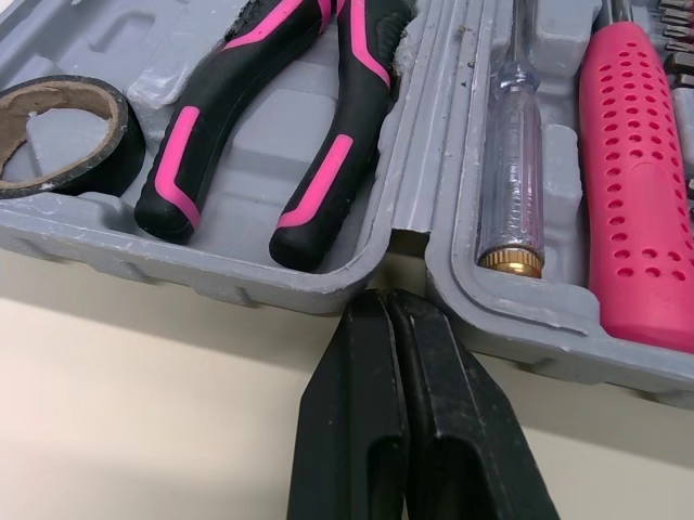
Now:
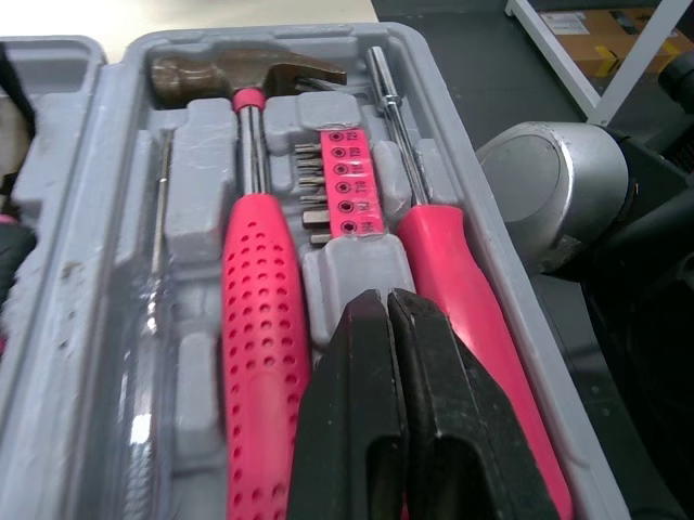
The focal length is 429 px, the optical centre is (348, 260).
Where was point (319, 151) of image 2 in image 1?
[692, 3]
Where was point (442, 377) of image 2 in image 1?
on the gripper
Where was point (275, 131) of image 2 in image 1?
out of view
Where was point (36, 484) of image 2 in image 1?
[453, 174]
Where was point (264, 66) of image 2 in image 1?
out of view
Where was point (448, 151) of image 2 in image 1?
out of view
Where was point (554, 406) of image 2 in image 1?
out of view
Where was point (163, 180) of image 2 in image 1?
out of view
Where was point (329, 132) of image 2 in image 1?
out of view
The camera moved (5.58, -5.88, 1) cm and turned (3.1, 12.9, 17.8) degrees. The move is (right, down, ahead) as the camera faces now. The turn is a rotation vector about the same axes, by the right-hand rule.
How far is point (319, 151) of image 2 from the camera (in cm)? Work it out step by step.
In image 1: (692, 3)
Lens distortion: small
Without the rotation = (692, 3) rotated by (-3.1, -12.9, -17.8) degrees = (476, -5)
Disparity in x = 476 − 319 = 157 px
Pixels from centre = 476 − 348 = 128 px
Depth = (focal length × move right − pixels from centre × move ahead) ÷ disparity = (429 × 5.58 − 128 × 1) ÷ 157 = (2393.82 − 128) ÷ 157 = 2265.82 ÷ 157 = 14.4 cm
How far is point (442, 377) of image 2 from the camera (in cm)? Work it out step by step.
In image 1: it moves with the camera, so can't triangulate
Depth by eye ≈ 6.3 cm
